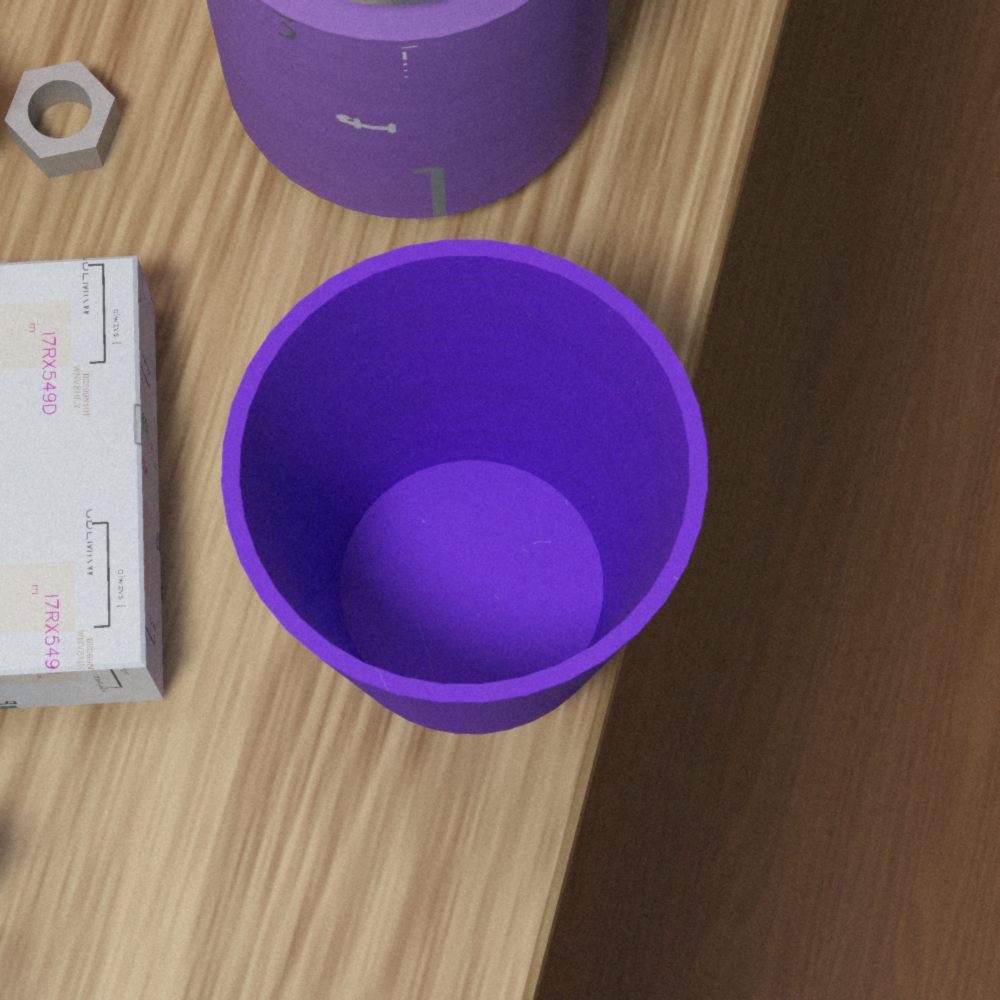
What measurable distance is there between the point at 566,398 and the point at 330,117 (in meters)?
0.068

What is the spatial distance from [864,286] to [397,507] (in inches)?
30.48

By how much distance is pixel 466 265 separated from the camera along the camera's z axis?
471mm

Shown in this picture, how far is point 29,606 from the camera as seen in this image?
0.504 m

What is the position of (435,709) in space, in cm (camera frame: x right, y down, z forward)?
(-1.1, 3.5, 46.6)

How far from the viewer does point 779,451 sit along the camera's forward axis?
1.255 meters

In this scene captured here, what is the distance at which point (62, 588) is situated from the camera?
1.657 feet

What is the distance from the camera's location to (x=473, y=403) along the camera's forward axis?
0.516 metres

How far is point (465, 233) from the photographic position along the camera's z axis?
21.84 inches

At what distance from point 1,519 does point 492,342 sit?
0.096 metres

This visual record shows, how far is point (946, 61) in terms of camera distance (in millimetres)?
1312

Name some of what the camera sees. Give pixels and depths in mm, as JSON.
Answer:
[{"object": "cup", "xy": [465, 478], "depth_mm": 535}]

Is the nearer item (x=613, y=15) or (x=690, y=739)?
(x=613, y=15)

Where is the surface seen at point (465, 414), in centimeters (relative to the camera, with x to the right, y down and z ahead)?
(-0.6, -1.6, 52.0)

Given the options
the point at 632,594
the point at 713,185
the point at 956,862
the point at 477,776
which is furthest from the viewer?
the point at 956,862

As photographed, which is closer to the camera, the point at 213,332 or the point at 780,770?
the point at 213,332

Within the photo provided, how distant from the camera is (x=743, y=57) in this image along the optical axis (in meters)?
0.566

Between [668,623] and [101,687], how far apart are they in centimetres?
73.3
